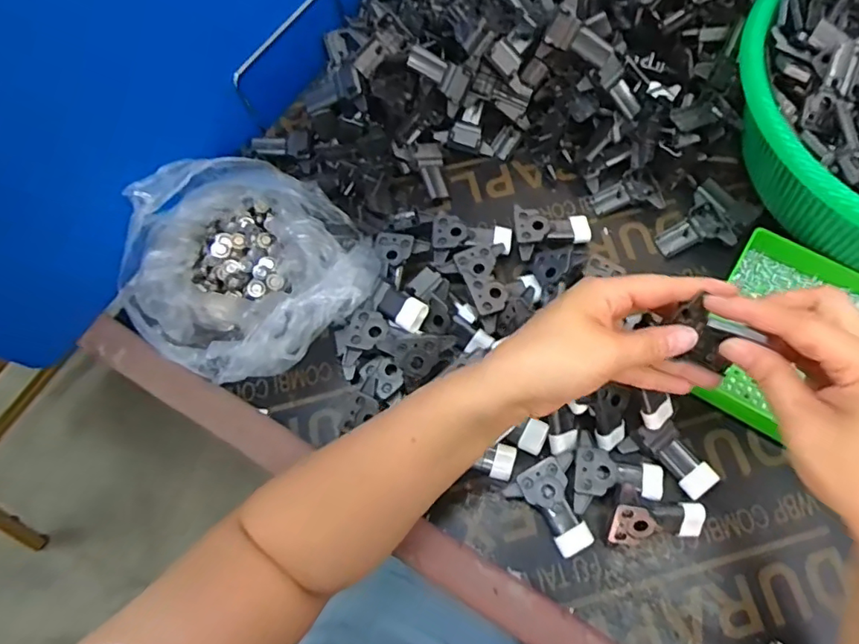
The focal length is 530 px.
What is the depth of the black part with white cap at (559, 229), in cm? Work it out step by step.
Edge pixels: (514, 233), (591, 233)
True size ≈ 6.8 cm
Size in pixels = 591 − 514 = 77 px
Distance = focal length × true size / size in pixels = 530 × 6.8 / 77 = 46.8 cm
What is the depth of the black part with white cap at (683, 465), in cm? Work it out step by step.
Edge pixels: (641, 426), (702, 497)
True size ≈ 6.9 cm
Size in pixels = √((702 − 641)² + (497 − 426)²) = 94 px
Distance = focal length × true size / size in pixels = 530 × 6.9 / 94 = 38.9 cm
